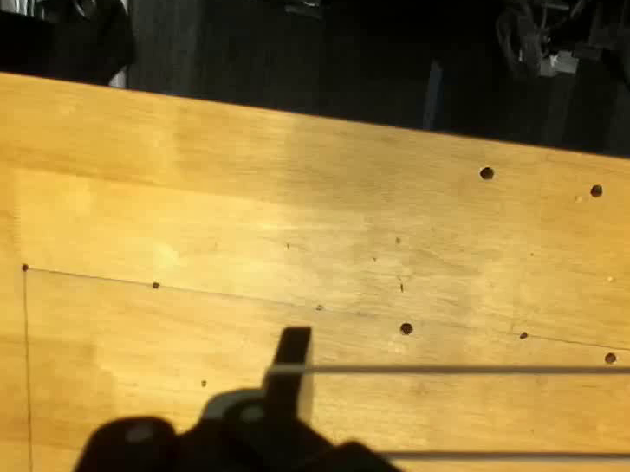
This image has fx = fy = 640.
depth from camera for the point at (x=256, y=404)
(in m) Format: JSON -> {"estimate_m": 0.115}
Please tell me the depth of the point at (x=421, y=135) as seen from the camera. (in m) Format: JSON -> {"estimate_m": 0.455}
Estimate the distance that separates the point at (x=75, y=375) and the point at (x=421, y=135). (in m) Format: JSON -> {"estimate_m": 0.338}
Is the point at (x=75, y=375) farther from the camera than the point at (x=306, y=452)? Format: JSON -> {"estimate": true}
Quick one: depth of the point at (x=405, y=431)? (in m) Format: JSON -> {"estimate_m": 0.509}
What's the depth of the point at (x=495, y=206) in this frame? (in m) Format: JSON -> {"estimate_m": 0.459}
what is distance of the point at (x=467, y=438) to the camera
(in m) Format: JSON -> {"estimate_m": 0.504}
